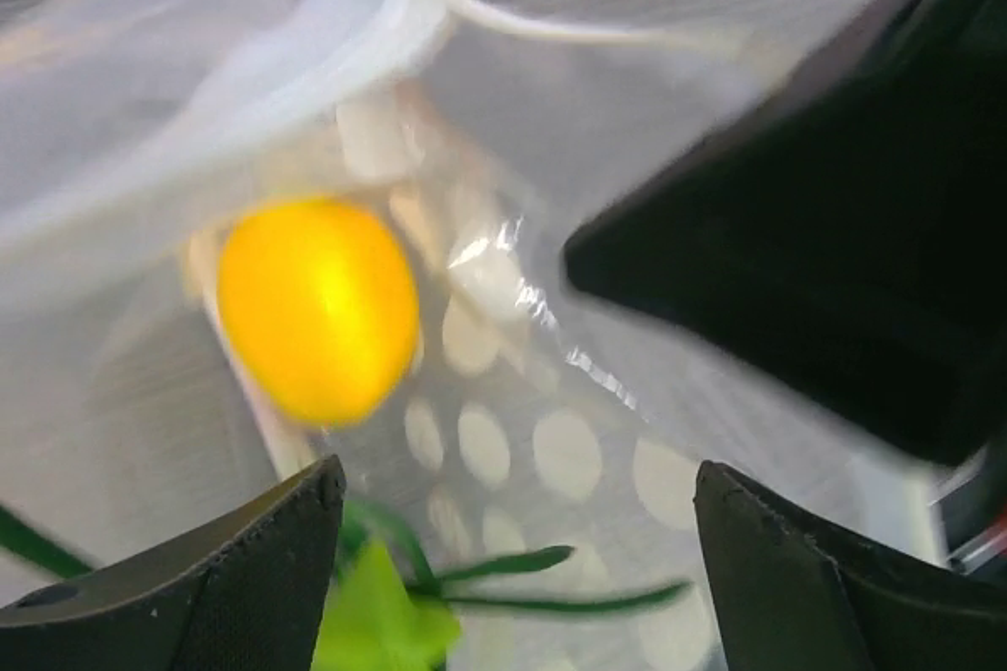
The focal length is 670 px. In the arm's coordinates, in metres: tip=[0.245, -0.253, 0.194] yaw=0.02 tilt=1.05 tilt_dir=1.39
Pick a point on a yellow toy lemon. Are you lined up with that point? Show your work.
Yellow toy lemon: at (316, 291)
Where the gripper would land if lowered vertically: (410, 485)
Offset right in the picture ≈ -0.047 m
Offset up in the picture ≈ 0.067 m
Picture right, in the arm's axes = (cos(yaw), sin(yaw)) = (cos(0.02), sin(0.02)) = (1.000, 0.020)
Picture up, in the arm's axes = (-sin(yaw), cos(yaw)) = (-0.020, 1.000)
Move = offset right × picture right + offset up × picture up = -0.047 × (1.000, 0.020) + 0.067 × (-0.020, 1.000) = (-0.048, 0.066) m
Goal = tip + move = (0.245, -0.253) + (-0.048, 0.066) = (0.197, -0.187) m
Length of the move = √((-0.048)² + 0.066²) = 0.082 m
Lined up (within 0.02 m)? 0.082 ≥ 0.02, so no
